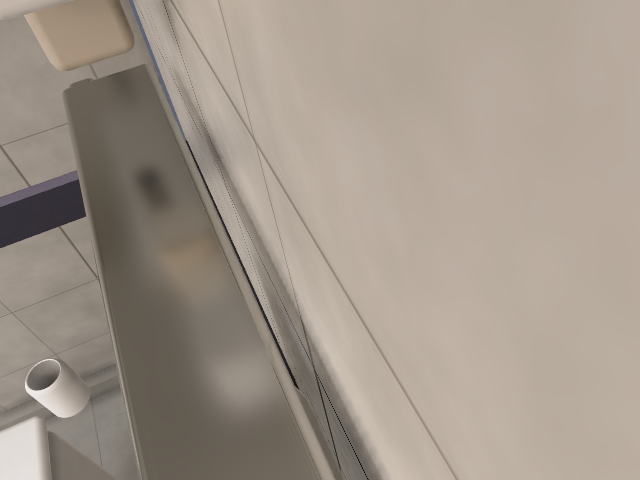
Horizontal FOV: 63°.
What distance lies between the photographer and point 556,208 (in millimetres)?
74

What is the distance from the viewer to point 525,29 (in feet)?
0.216

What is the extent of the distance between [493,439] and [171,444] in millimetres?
311

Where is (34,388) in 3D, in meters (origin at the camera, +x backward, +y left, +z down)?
(-1.142, 0.625, 0.325)

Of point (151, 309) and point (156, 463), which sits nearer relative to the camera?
point (156, 463)

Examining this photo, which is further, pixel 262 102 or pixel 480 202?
pixel 262 102

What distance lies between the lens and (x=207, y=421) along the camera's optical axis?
1.288ft

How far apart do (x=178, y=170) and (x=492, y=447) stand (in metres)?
0.510

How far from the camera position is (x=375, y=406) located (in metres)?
0.280

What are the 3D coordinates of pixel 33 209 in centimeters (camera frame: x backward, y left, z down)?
(-154.6, 84.9, -9.0)

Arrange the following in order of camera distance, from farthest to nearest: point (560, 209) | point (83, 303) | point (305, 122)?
point (83, 303) > point (305, 122) > point (560, 209)

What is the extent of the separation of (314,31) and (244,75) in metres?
0.130

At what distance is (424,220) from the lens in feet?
0.393

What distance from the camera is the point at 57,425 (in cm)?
214.1

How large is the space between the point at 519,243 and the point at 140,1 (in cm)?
104.2

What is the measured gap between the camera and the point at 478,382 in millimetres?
127

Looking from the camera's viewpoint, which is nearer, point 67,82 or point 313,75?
point 313,75

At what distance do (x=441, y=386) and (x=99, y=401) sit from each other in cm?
233.7

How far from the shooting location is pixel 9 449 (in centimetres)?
121.5

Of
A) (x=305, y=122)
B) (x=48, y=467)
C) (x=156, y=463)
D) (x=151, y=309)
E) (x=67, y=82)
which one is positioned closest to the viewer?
(x=305, y=122)

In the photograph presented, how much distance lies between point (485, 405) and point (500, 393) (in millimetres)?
13

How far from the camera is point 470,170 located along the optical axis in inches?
3.62

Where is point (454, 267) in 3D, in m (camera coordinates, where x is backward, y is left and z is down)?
(-0.114, -0.029, 0.006)
